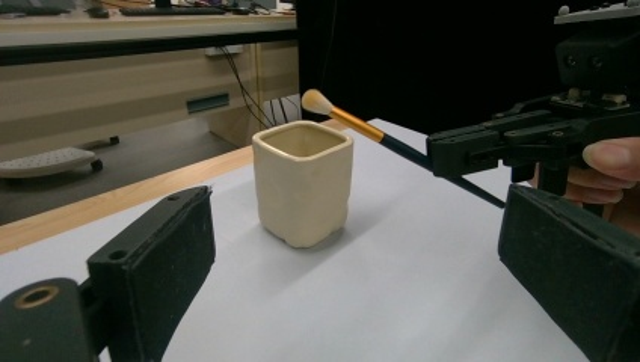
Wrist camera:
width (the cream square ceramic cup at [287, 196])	94 millimeters
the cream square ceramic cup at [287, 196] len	134 millimeters
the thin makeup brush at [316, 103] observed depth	180 millimeters
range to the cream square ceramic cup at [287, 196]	305 millimeters
